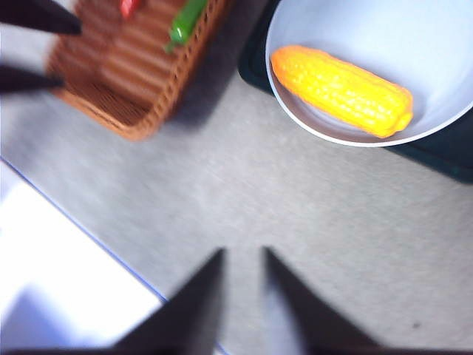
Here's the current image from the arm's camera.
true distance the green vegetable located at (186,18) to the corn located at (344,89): 7.5 inches
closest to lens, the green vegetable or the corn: the corn
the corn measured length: 5.4 inches
